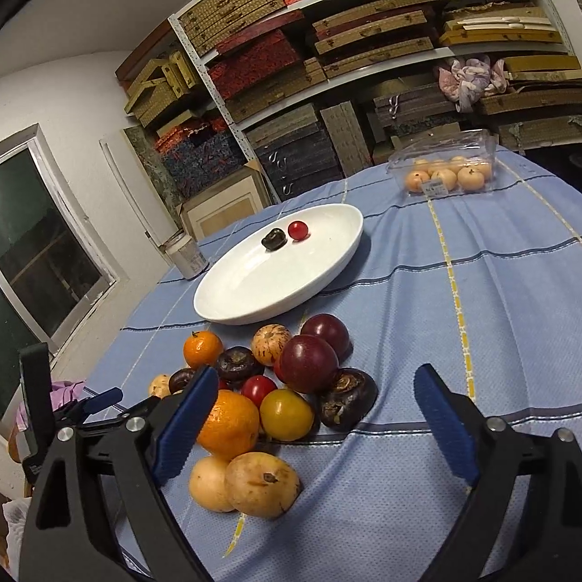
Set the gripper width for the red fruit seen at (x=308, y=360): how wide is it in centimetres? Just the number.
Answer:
3.9
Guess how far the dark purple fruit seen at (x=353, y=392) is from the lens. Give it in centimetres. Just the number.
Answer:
17.1
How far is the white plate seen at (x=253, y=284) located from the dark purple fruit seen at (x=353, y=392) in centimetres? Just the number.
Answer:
26.0
